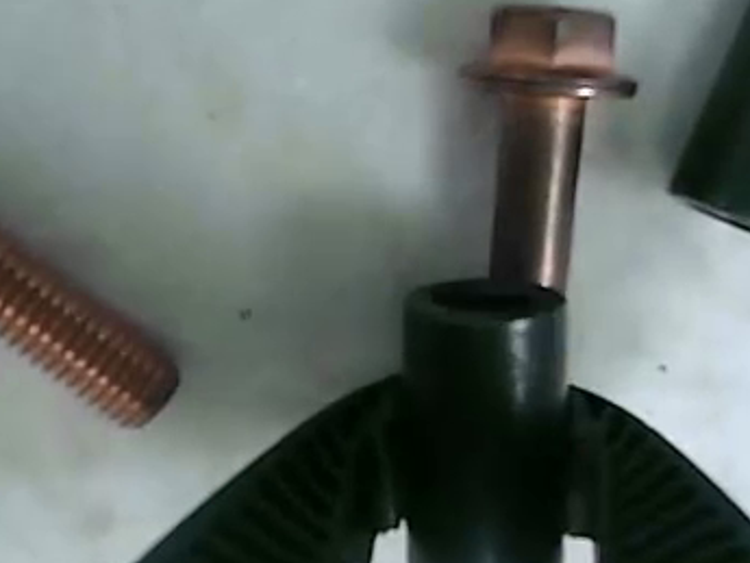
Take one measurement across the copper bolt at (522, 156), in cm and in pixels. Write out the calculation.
Real size ≈ 3.2 cm
Endpoints: (489, 253), (574, 9)
Apparent size = √((574 − 489)² + (253 − 9)²) = 258 px
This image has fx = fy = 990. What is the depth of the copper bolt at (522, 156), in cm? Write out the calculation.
Distance from the camera = focal length × real size / apparent size = 990 × 3.2 / 258 = 12.3 cm
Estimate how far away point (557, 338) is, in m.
0.111
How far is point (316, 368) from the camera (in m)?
0.122
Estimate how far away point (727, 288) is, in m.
0.135
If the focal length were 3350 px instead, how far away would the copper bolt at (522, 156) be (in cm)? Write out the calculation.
Distance from the camera = focal length × real size / apparent size = 3350 × 3.2 / 258 = 41.6 cm
